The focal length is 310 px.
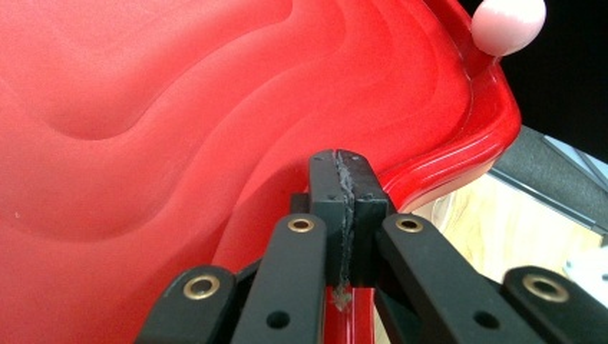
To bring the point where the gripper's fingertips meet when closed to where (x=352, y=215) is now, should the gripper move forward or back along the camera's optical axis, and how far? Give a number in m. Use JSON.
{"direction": "back", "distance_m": 0.028}

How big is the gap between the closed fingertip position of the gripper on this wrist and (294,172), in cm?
3.9

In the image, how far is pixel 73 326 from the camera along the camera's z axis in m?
0.118

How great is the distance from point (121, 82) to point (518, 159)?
5.447 feet

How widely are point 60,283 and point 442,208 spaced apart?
47.7cm

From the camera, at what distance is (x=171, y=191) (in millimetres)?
142

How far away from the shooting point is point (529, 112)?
1225mm

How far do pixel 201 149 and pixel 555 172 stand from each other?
171.6 centimetres

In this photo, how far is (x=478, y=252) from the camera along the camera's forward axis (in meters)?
0.446

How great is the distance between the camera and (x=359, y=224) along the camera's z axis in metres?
0.083

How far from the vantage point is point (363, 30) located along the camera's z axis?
202mm

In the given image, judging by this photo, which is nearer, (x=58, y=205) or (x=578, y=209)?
(x=58, y=205)

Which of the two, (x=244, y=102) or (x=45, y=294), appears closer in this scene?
(x=45, y=294)

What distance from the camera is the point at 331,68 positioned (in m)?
0.187

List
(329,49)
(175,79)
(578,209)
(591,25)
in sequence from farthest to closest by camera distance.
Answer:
(578,209), (591,25), (329,49), (175,79)

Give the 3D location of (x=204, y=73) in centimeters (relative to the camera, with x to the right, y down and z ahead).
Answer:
(-5.3, -5.2, 16.5)

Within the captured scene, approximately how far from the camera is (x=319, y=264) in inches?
2.45

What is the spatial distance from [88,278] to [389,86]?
0.582ft

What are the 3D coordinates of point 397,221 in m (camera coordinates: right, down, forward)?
(0.023, 0.012, 0.077)

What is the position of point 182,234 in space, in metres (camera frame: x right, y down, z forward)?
(-0.048, 0.024, 0.122)

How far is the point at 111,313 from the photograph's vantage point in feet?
0.350

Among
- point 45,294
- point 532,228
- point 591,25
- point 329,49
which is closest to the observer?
point 45,294

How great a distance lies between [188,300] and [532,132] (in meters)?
1.871

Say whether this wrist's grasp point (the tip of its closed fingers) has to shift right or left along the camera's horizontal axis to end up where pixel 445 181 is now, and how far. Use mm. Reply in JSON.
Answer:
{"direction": "right", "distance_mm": 50}

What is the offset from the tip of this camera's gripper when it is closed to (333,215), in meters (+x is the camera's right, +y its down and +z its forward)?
(-0.002, 0.010, -0.030)

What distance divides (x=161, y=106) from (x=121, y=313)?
94mm
